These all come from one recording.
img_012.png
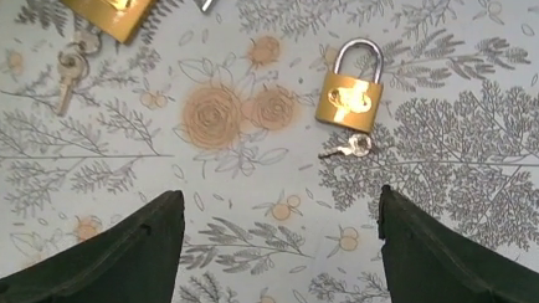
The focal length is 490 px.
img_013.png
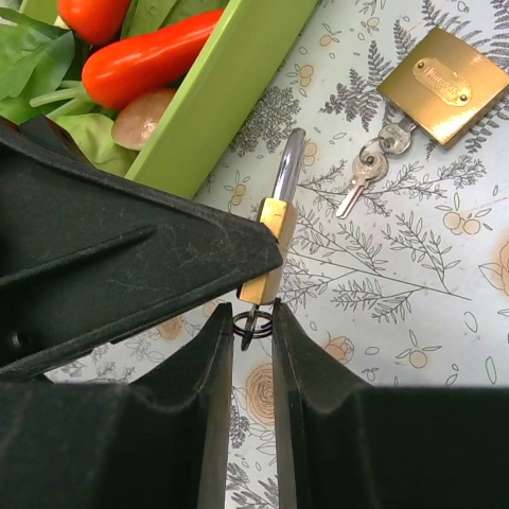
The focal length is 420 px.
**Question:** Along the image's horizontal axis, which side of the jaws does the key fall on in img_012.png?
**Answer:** Left

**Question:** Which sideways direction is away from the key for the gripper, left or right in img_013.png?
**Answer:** Left

